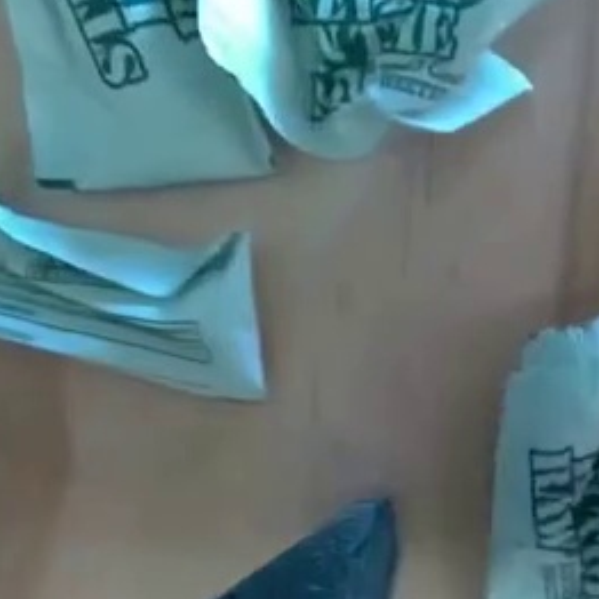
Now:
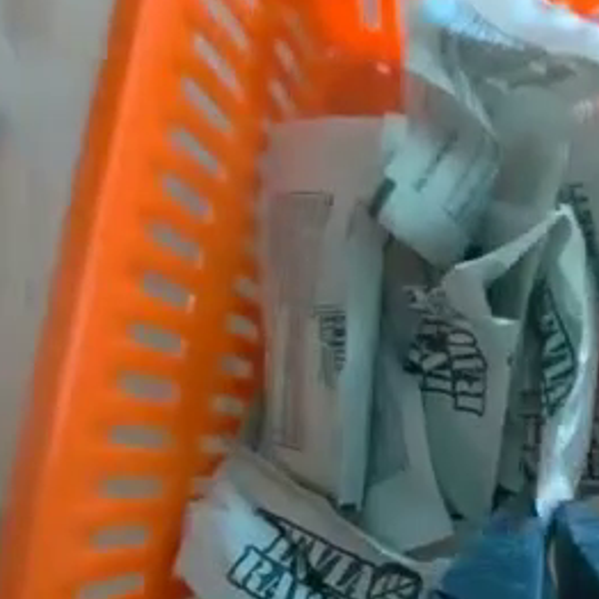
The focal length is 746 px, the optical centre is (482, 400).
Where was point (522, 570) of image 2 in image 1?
on the gripper
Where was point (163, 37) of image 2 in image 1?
out of view
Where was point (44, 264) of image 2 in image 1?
out of view
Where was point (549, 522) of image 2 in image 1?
on the gripper
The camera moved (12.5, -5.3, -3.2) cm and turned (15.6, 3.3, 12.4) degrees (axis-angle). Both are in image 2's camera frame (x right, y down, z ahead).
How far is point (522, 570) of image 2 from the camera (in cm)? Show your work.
Match in image 1: it moves with the camera, so can't triangulate
Estimated depth ~ 8.2 cm
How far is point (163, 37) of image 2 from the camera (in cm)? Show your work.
Match in image 1: out of view, so can't triangulate
Estimated depth ~ 9.8 cm
